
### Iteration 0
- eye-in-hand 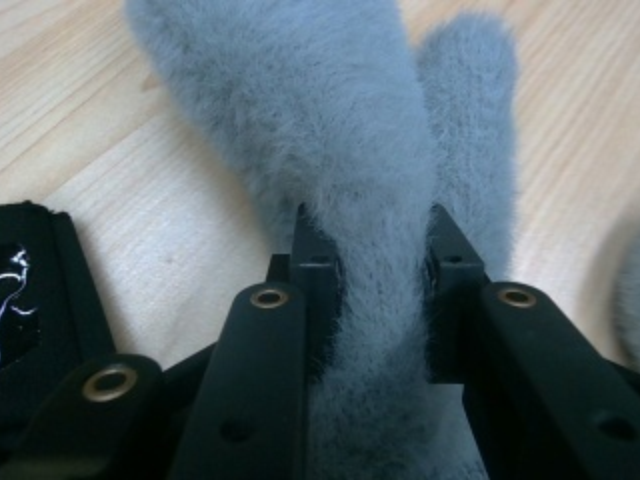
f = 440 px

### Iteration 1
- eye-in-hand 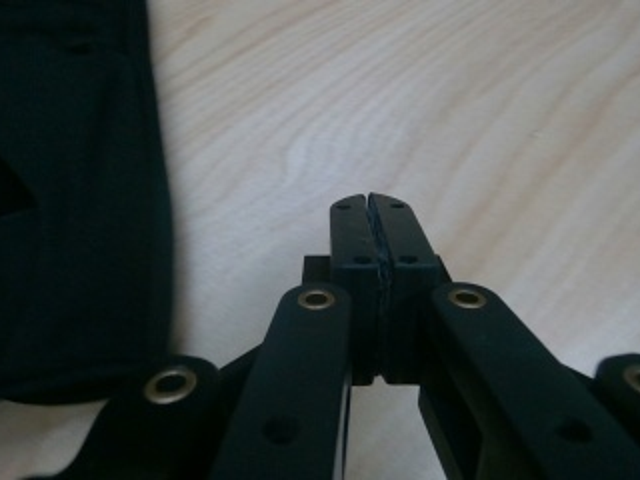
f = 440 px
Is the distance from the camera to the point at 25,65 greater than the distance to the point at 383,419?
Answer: Yes
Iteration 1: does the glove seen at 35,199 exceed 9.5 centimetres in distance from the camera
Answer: Yes
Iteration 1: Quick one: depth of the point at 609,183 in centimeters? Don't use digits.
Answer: Fifteen centimetres
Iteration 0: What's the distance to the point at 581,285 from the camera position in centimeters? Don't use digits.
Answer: Fourteen centimetres
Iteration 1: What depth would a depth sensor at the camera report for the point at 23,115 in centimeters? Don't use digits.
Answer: Fourteen centimetres
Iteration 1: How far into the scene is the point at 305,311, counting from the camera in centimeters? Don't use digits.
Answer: Seven centimetres
